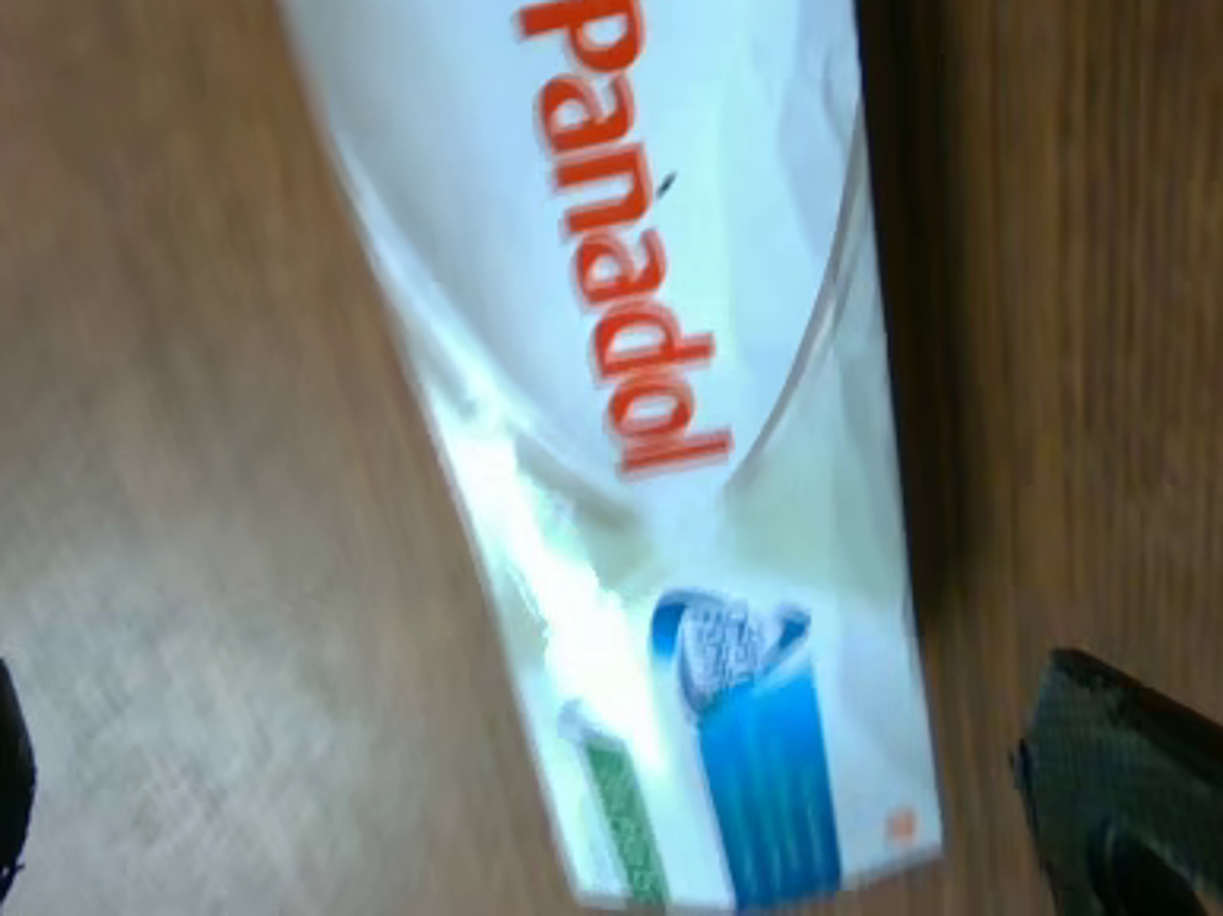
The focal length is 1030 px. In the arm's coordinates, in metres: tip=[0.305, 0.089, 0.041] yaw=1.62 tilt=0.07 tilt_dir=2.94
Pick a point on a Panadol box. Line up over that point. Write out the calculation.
Panadol box: pixel (625, 347)
Spot straight below the gripper: (526, 529)
Offset right in the image ≈ 0.011 m
Offset up in the image ≈ 0.024 m
Image right, in the arm's axes = (cos(yaw), sin(yaw)) = (cos(1.62), sin(1.62)) = (-0.049, 0.999)
Image up, in the arm's axes = (-sin(yaw), cos(yaw)) = (-0.999, -0.049)
Move = offset right · image right + offset up · image up = 0.011 · (-0.049, 0.999) + 0.024 · (-0.999, -0.049) = (-0.025, 0.010) m
New position = tip + move = (0.305, 0.089) + (-0.025, 0.010) = (0.280, 0.099) m
Length of the move = √((-0.025)² + 0.010²) = 0.027 m
Lined up before the move (within 0.02 m)? 0.027 ≥ 0.02, so no
